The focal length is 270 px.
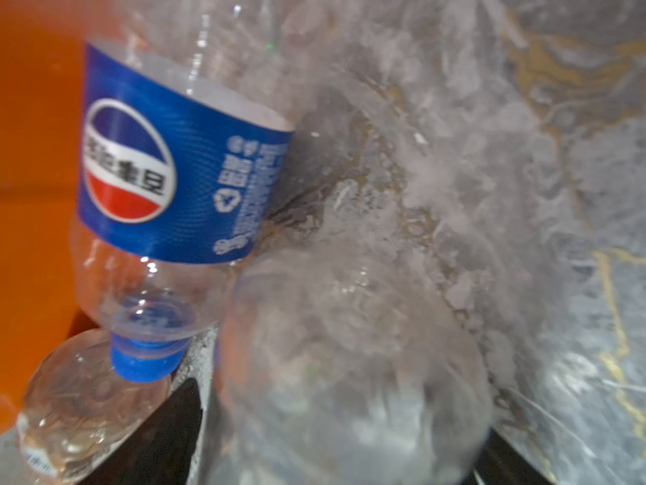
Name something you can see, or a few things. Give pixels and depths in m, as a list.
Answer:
- blue-labelled bottle (178,167): 0.062 m

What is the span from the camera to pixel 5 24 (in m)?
0.068

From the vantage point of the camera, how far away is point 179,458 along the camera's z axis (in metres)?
0.076

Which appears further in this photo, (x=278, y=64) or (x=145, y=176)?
(x=278, y=64)

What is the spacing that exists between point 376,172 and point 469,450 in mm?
77

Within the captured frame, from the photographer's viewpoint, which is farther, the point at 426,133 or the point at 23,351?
the point at 23,351

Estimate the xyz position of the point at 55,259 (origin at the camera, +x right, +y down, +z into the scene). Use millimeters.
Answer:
(-107, 6, 103)

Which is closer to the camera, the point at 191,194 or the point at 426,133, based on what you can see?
the point at 191,194

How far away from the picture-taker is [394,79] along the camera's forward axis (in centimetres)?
8.7

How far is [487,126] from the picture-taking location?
0.080 metres

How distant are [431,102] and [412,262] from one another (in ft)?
0.157

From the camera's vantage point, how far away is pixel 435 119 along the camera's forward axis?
0.085 meters

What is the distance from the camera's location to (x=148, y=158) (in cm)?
6.1

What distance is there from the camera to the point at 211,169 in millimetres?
65

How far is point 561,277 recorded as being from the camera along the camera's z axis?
0.079 m

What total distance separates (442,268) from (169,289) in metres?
0.088

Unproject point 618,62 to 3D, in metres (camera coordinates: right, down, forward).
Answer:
(0.070, -0.040, 0.067)

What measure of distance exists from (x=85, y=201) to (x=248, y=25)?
0.283 feet
